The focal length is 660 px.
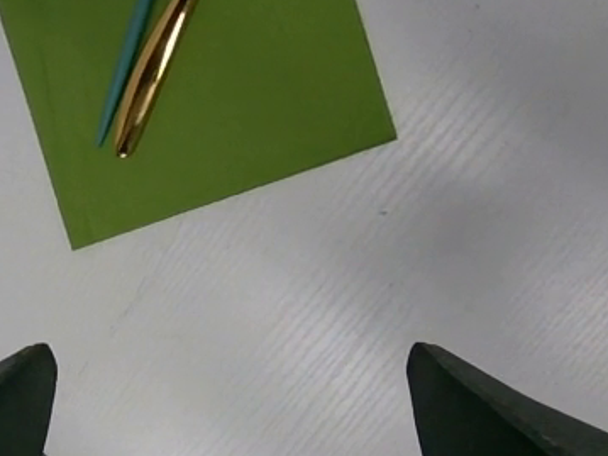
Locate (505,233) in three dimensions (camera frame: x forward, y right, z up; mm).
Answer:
(318, 93, -3)

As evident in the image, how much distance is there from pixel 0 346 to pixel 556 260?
33.2 cm

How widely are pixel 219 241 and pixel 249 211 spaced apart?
25 millimetres

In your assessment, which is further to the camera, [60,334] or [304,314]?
[60,334]

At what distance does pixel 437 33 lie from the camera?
1.045 feet

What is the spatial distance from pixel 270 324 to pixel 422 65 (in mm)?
150

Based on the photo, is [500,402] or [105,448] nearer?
[500,402]

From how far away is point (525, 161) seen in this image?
313 millimetres

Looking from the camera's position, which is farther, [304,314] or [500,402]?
[304,314]

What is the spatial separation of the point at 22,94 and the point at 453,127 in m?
0.246

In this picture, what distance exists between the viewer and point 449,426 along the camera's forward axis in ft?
0.409

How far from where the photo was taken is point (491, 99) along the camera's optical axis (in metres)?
0.315

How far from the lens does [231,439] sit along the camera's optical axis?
36.8 cm

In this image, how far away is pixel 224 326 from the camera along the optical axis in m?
0.362

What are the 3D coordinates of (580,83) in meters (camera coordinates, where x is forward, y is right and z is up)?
(0.305, 0.119, 0.062)

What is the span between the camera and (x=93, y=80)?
1.210 feet

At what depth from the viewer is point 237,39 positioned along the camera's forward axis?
1.128 ft

